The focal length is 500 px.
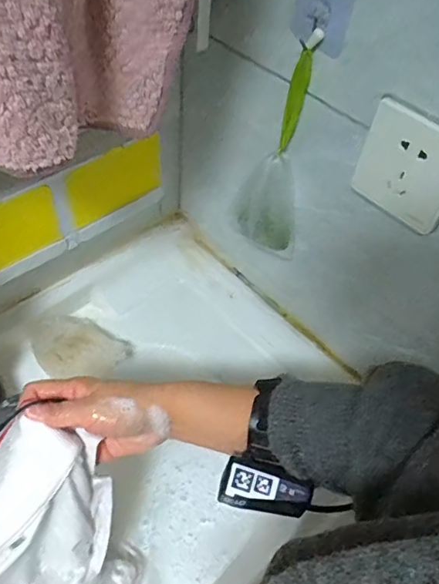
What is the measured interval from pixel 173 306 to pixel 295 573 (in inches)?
19.08

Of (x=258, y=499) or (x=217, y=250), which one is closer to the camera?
(x=258, y=499)

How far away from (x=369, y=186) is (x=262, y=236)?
14.5 centimetres

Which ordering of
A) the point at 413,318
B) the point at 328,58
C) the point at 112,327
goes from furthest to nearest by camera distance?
the point at 112,327 → the point at 413,318 → the point at 328,58

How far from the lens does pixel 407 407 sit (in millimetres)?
359

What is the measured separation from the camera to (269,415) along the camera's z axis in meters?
0.402

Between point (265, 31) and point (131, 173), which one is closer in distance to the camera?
point (265, 31)

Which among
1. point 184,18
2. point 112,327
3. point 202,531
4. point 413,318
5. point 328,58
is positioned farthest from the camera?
point 112,327

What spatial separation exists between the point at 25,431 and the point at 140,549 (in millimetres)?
266

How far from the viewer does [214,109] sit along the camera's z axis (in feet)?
1.882

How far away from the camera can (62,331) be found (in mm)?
612

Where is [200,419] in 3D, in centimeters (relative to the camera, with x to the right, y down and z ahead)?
(-1.5, 10.7, 41.9)

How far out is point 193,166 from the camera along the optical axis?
648 mm

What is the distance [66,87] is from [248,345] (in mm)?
458

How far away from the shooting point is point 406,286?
0.504m

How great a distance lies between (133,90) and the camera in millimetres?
348

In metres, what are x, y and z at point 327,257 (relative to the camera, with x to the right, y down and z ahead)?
(0.120, -0.038, 0.563)

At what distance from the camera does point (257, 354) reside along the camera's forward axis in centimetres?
67.1

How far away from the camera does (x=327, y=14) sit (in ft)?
1.330

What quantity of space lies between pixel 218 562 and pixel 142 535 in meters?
0.094

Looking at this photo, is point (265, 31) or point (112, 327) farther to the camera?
point (112, 327)

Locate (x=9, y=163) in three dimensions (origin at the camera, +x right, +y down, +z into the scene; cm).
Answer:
(-12.0, -7.3, 28.8)

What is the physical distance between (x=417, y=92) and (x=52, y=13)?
10.53 inches
